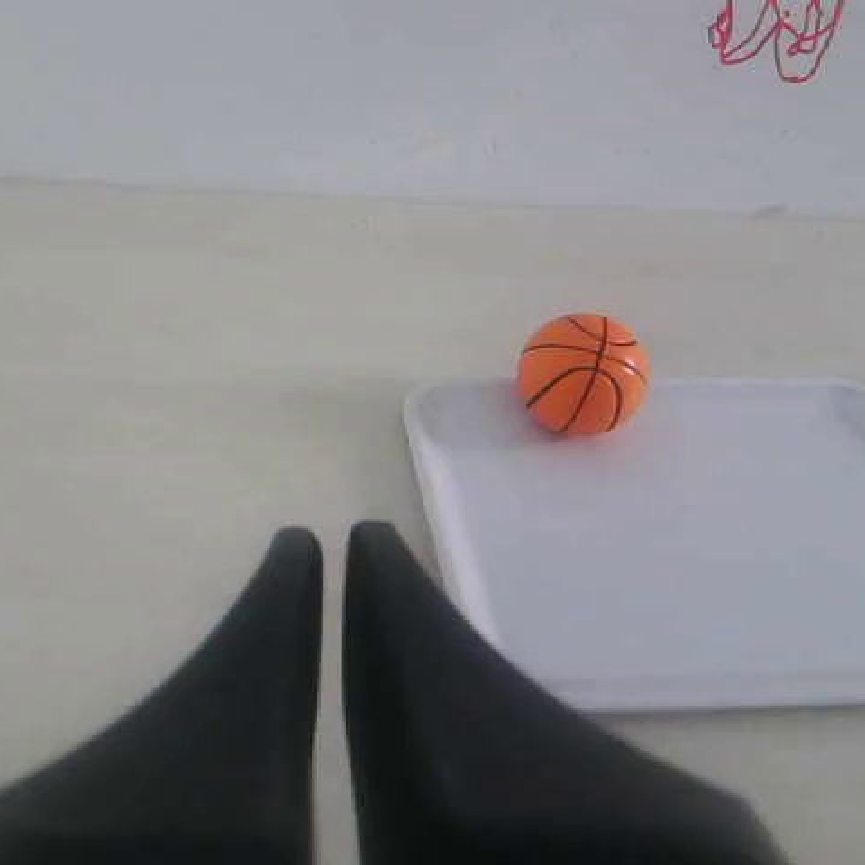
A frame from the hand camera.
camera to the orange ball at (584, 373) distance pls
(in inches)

16.1 inches.

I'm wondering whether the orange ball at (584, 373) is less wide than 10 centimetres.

Yes.

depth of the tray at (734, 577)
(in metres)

0.371 metres.

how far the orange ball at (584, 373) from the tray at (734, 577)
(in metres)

0.106 metres.

